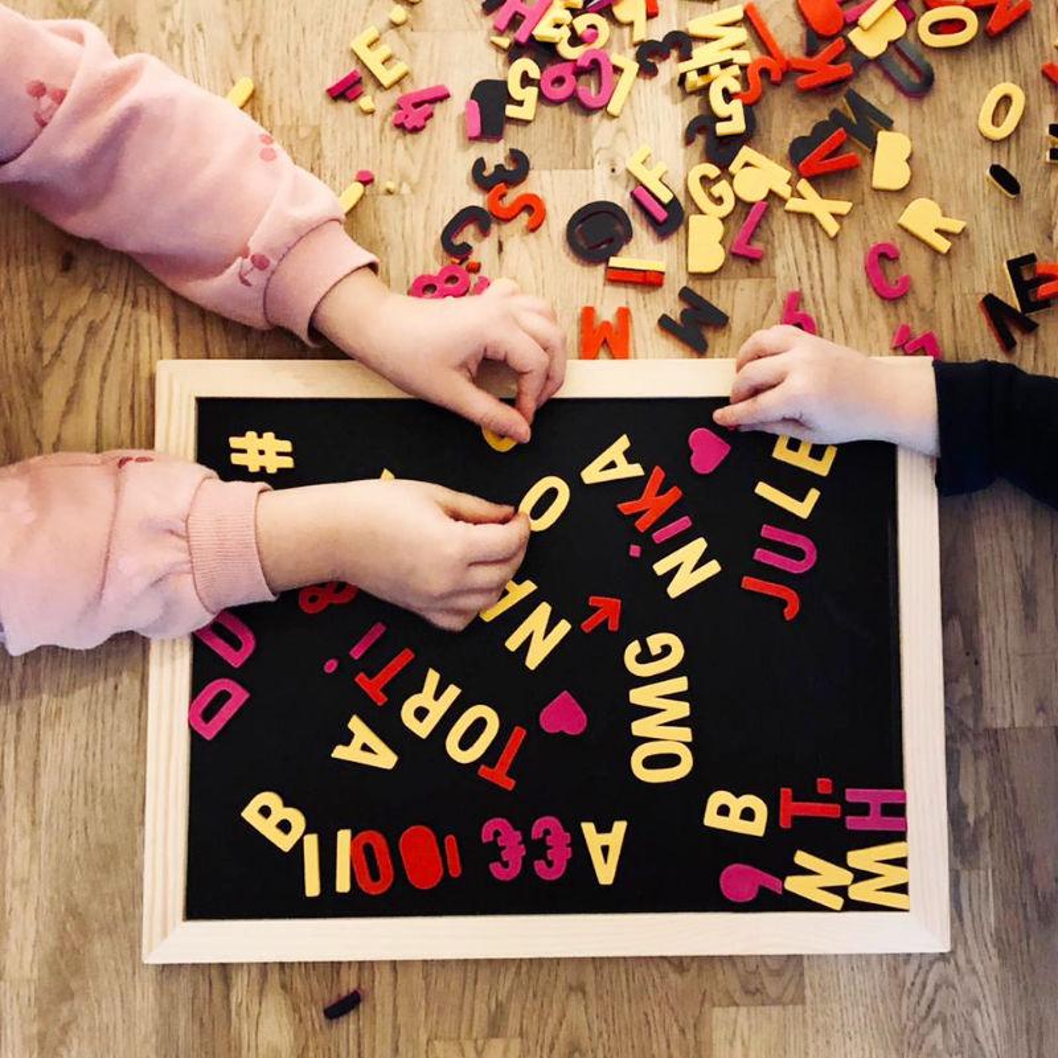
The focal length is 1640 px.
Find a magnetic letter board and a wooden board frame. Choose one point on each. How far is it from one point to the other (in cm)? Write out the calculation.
Magnetic letter board: pixel (568, 697), depth ≈ 87.7 cm
Wooden board frame: pixel (546, 929), depth ≈ 87.2 cm
Gap in the image plane ≈ 12.3 cm
Depth gap = 87.7 - 87.2 = 0.5 cm
Total distance = sqrt(gap in the image plane^2 + depth gap^2) = sqrt(12.3^2 + 0.5^2) = 12.3 cm
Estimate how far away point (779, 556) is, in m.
0.88
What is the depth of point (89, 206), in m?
0.86
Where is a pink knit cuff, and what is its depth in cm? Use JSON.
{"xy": [226, 545], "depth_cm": 85.2}
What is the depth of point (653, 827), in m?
0.88
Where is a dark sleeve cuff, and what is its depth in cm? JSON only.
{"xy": [964, 425], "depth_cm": 86.7}
